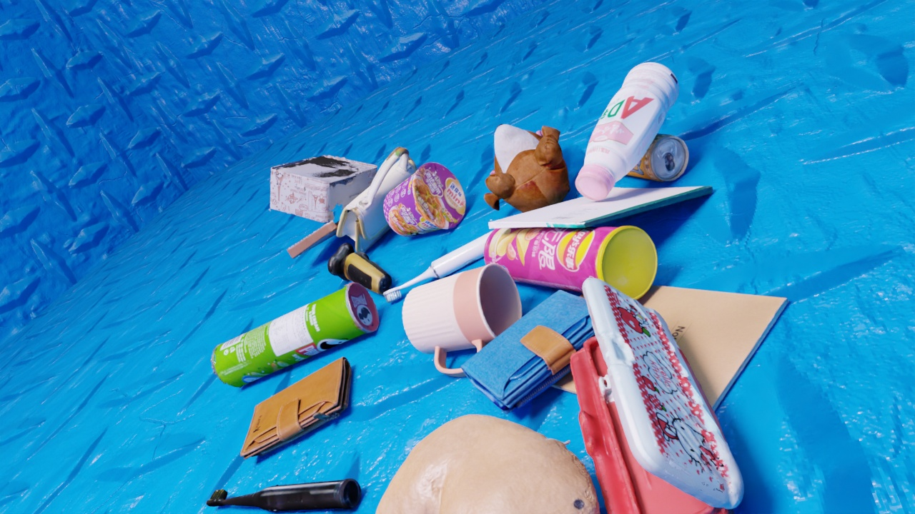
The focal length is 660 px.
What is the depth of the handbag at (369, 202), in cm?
111.8
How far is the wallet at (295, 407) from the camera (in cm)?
76.9
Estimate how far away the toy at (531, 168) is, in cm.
95.8
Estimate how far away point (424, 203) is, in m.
1.01
